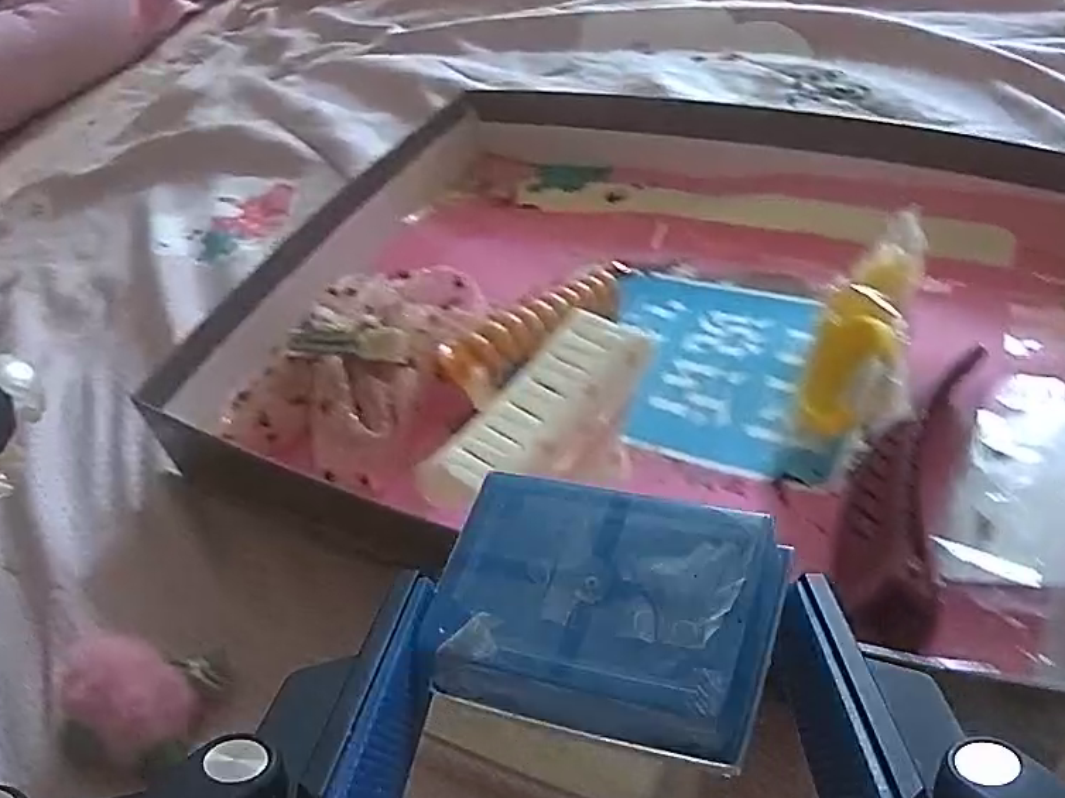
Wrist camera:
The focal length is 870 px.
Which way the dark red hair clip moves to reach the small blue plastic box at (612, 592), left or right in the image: left.
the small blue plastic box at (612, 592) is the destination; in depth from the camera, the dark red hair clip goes closer
